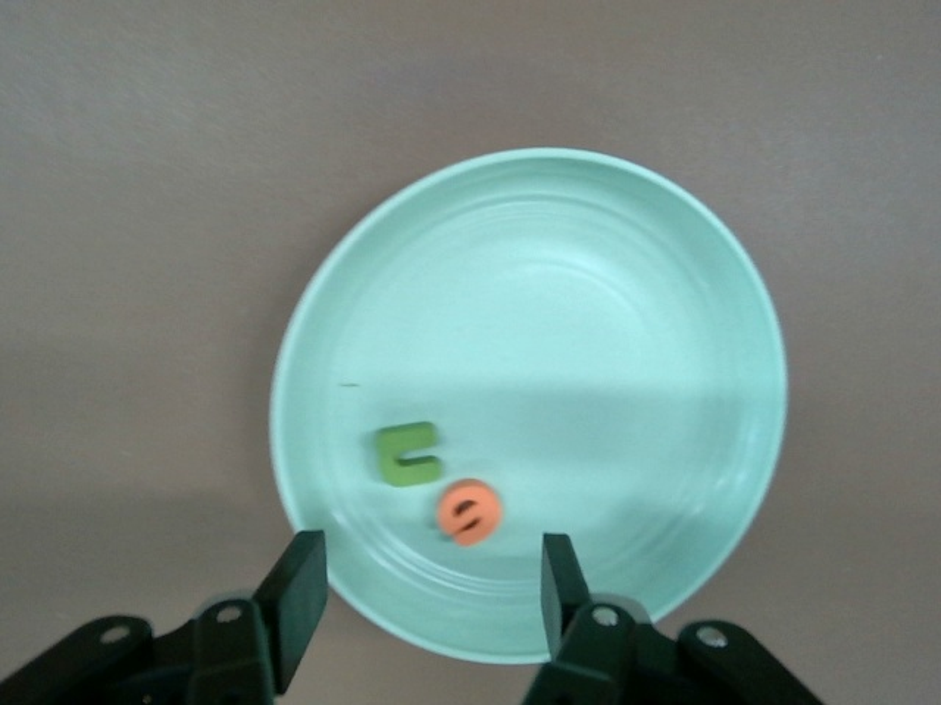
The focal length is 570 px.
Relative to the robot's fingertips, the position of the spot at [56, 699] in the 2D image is lower.
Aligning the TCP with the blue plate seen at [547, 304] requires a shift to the right.
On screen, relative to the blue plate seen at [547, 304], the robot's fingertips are lower.
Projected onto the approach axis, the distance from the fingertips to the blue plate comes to 7.1 cm.
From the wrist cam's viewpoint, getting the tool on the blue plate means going up.
